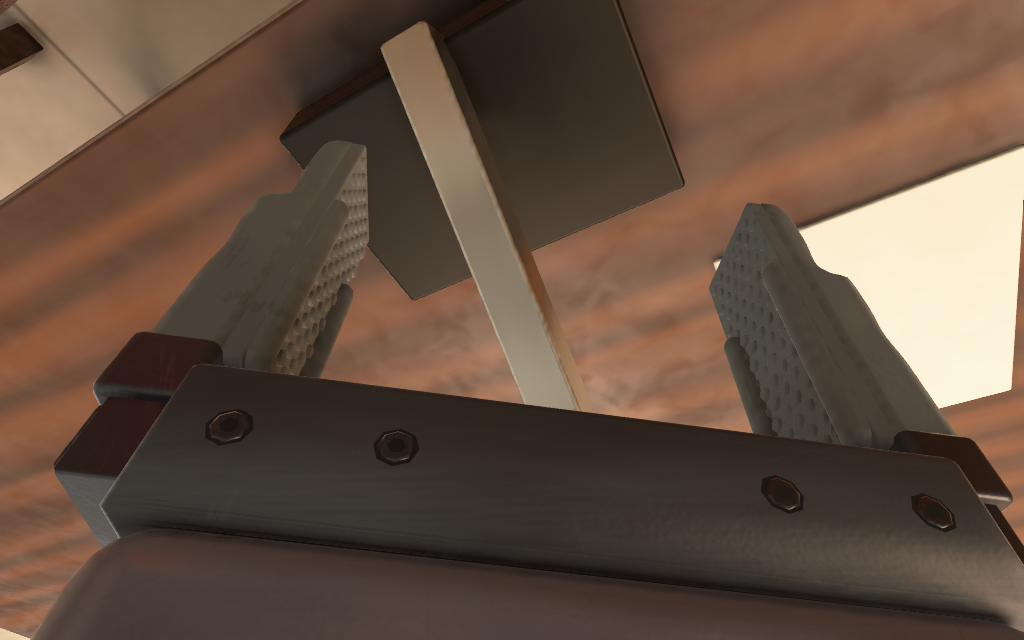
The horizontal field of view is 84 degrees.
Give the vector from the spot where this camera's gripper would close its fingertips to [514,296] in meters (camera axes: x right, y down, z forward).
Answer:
(-0.009, 0.018, 0.035)

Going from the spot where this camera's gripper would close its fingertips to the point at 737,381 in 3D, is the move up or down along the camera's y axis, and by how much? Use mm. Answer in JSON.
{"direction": "down", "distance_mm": 40}

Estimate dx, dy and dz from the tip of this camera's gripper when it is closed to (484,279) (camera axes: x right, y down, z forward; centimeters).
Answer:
(-1.9, 1.3, 3.7)

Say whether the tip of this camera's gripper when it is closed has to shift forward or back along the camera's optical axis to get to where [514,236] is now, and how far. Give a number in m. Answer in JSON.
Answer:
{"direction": "forward", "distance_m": 0.036}

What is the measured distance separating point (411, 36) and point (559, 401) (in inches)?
4.95

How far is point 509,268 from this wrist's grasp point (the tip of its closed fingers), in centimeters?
3.7

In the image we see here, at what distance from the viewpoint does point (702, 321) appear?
30.7cm

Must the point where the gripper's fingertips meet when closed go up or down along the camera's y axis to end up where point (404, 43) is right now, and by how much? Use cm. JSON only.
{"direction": "up", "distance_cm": 6.2}

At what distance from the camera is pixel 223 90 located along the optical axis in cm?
22.9

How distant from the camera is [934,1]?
20.4 cm

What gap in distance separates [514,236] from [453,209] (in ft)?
0.072

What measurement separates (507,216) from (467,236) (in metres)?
0.015

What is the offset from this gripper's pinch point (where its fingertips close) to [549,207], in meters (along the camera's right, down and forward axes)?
(0.005, -0.019, 0.081)

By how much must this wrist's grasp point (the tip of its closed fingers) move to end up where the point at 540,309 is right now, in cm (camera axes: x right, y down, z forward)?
(-0.1, 2.2, 3.5)

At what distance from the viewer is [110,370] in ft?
0.246

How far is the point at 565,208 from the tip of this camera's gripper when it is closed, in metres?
0.084

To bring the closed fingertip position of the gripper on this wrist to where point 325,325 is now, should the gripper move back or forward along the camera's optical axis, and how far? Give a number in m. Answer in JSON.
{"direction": "back", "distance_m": 0.029}

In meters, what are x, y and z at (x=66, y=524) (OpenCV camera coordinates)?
(-0.361, 0.166, 0.465)

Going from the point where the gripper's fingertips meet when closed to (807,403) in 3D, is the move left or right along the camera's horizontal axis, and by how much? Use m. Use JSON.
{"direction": "right", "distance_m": 0.044}

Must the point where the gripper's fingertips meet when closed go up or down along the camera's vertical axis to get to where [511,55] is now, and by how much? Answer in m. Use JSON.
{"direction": "up", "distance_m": 0.063}
